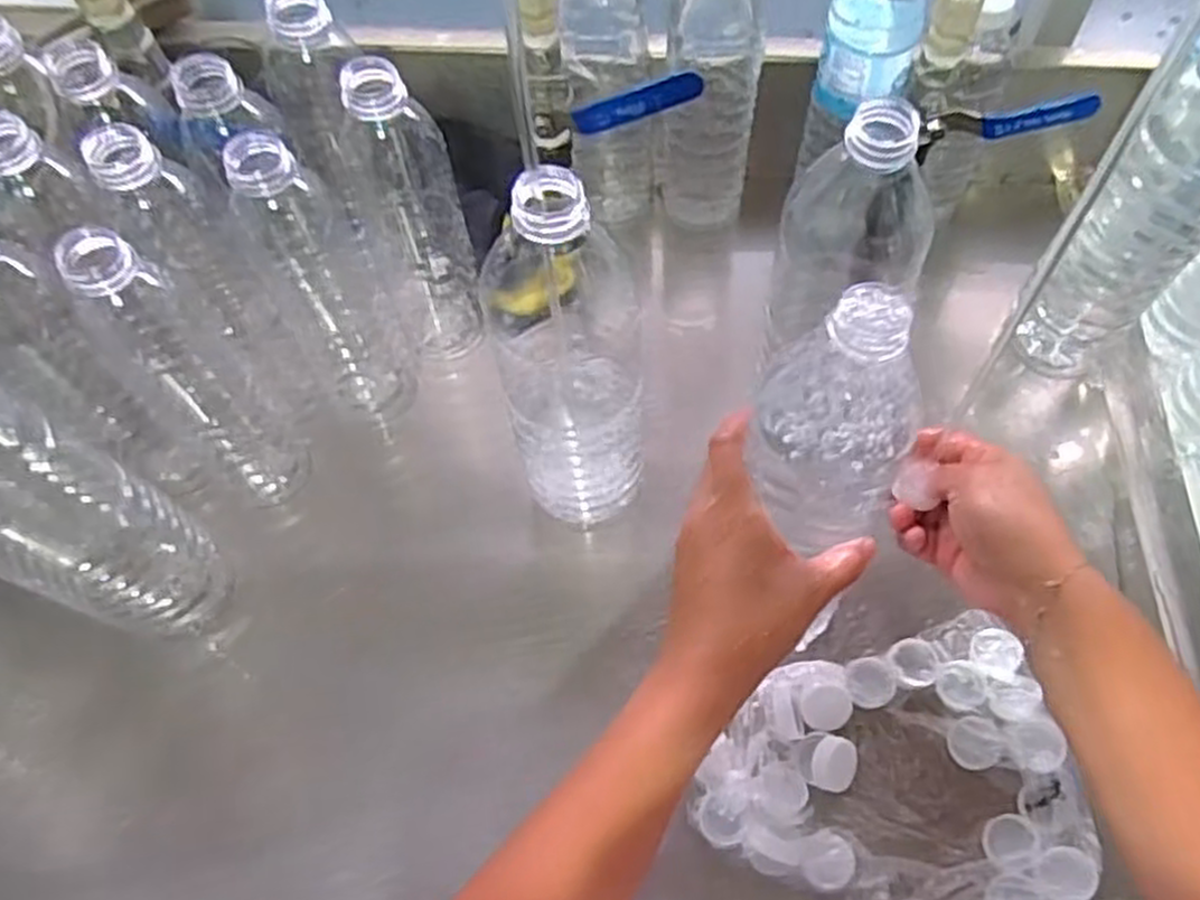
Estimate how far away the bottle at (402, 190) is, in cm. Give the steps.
Edges: (367, 55), (453, 360)
True size: about 19.9 cm
Size in the image = sqrt((453 - 367)^2 + (360 - 55)^2) = 317 px
Focal length: about 860 px
Distance from the camera = focal length * true size / size in the image = 860 * 19.9 / 317 = 54.0 cm
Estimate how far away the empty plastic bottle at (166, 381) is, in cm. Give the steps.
Edges: (68, 232), (293, 496)
True size: about 20.1 cm
Size in the image = sqrt((293 - 68)^2 + (496 - 232)^2) = 347 px
Distance from the camera = focal length * true size / size in the image = 860 * 20.1 / 347 = 49.8 cm
